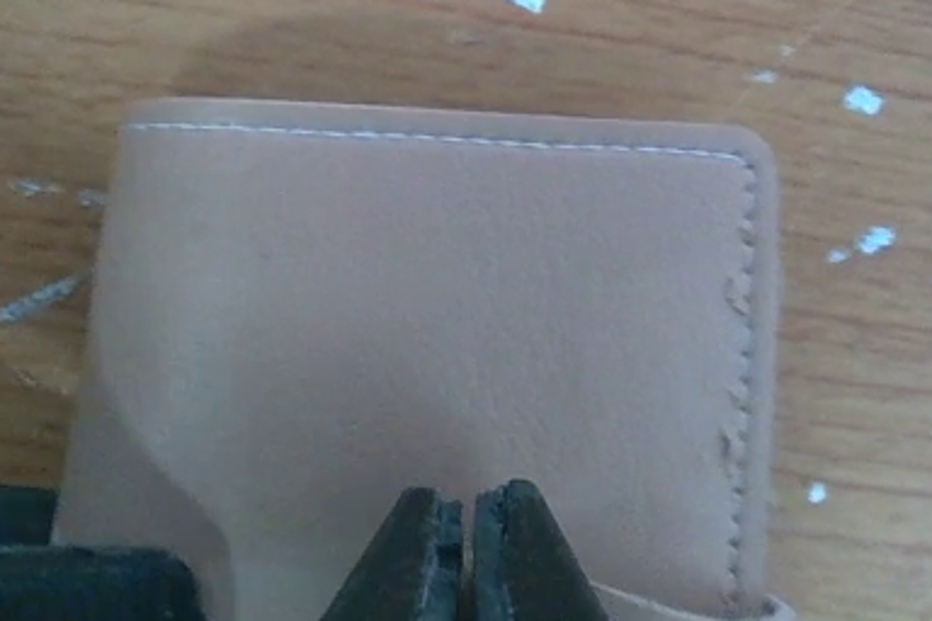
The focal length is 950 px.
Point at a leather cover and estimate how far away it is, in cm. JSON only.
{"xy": [357, 302], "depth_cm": 9.8}
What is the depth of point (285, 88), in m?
0.115
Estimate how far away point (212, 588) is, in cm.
9.5
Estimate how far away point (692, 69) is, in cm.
11.9
